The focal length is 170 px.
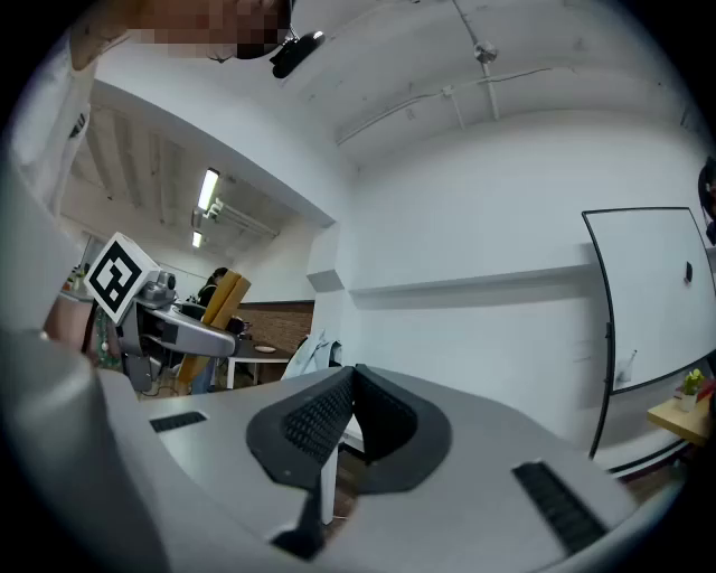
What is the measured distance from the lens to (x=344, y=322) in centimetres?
140.8

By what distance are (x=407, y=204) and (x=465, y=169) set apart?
60.0 centimetres

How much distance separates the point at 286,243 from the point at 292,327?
4.915ft

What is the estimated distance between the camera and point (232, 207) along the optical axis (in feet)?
8.353

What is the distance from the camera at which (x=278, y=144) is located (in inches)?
46.83

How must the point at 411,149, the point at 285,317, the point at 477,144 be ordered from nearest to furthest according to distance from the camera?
the point at 477,144, the point at 411,149, the point at 285,317

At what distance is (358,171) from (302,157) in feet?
3.068

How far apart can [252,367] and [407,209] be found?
328.0 centimetres

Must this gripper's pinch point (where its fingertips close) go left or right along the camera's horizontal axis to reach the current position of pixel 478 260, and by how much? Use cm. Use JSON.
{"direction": "right", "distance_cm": 74.6}

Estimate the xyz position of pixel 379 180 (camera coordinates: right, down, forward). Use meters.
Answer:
(0.231, -1.155, 1.747)

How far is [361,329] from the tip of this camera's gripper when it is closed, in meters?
1.414

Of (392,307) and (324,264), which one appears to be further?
(324,264)

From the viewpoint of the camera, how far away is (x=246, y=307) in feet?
11.043

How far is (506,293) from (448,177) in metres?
1.052

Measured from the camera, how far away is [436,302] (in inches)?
45.67

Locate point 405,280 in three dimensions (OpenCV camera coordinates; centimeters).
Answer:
(33.0, -1.5, 118.9)

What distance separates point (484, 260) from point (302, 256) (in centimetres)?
210.8

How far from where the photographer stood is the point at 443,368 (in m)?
0.987

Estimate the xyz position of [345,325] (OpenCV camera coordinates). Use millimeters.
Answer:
(-122, 364, 1410)

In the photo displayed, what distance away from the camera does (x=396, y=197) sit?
1.509m

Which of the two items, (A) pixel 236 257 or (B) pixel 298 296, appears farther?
(A) pixel 236 257

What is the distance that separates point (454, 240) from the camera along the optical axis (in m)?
1.053

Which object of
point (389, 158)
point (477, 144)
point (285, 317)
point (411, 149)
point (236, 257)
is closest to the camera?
point (477, 144)

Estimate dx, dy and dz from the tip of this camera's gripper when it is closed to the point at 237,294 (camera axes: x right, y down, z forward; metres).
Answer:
(-0.126, -0.039, 0.055)

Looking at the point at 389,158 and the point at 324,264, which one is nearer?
the point at 324,264

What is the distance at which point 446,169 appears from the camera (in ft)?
4.123

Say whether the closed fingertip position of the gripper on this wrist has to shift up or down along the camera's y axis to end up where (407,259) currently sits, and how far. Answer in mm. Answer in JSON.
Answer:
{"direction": "up", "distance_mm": 228}
